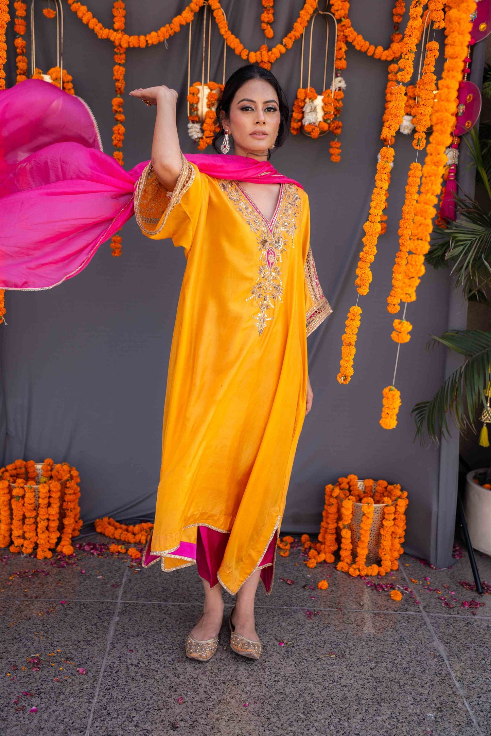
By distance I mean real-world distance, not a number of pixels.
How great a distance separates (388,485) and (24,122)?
213 cm

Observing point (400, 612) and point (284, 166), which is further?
point (284, 166)

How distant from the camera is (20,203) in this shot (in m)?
1.83

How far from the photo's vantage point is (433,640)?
2146mm

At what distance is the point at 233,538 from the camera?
6.24 feet

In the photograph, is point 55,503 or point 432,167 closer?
point 432,167

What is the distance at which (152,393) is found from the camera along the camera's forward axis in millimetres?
2914

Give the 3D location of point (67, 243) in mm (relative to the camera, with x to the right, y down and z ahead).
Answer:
(-560, -394, 1902)

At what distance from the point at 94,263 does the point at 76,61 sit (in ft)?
2.89

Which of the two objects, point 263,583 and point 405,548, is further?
point 405,548

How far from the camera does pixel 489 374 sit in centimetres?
232

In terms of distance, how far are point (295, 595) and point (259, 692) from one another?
1.97 ft

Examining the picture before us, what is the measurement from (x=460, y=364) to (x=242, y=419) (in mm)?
1202

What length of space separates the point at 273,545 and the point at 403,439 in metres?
1.07

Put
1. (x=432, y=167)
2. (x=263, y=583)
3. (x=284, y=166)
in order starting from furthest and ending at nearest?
(x=284, y=166), (x=263, y=583), (x=432, y=167)

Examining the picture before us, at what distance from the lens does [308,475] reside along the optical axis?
2945 mm

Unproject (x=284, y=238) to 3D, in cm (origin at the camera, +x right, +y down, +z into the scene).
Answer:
(12, -41, 189)

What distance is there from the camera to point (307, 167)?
2.75 m

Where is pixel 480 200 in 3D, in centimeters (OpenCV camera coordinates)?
(119, -85, 305)

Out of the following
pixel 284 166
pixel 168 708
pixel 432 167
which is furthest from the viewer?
pixel 284 166

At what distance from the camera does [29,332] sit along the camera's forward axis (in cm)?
287

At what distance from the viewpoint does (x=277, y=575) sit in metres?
2.56

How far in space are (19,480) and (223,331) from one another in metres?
1.35
